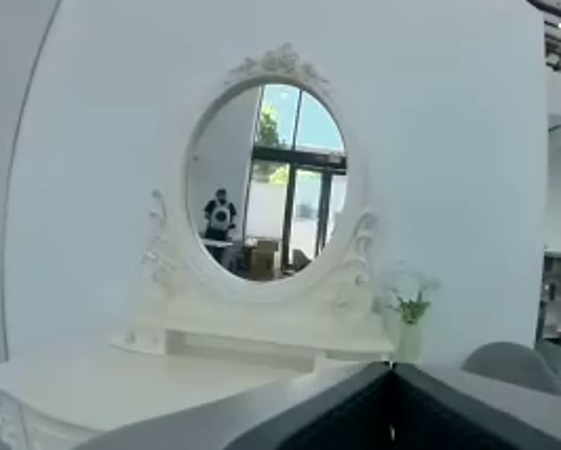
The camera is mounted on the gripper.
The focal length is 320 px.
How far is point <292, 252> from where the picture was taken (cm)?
92.3
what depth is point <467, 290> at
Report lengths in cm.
83.1
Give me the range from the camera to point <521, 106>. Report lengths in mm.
811
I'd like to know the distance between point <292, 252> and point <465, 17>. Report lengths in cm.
97.2
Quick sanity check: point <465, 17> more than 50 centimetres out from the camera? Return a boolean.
true
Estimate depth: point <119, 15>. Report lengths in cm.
97.7
